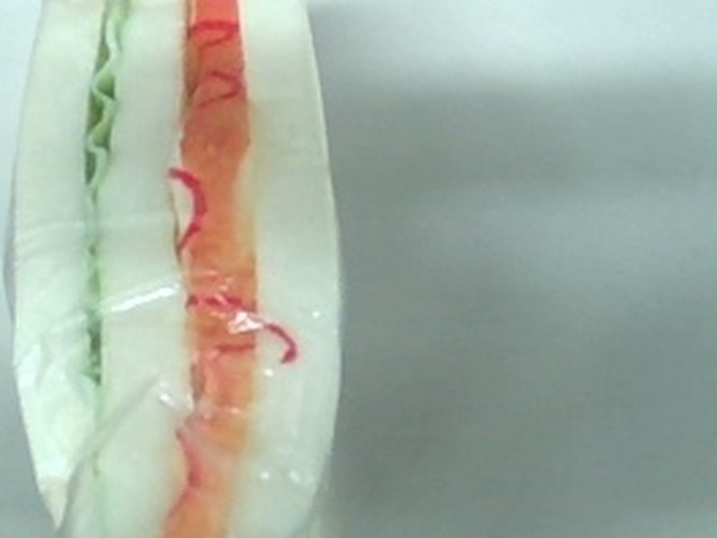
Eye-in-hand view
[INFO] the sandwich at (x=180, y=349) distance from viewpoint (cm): 14
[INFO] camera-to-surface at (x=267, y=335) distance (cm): 15
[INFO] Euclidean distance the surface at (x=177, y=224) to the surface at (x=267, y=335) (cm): 2
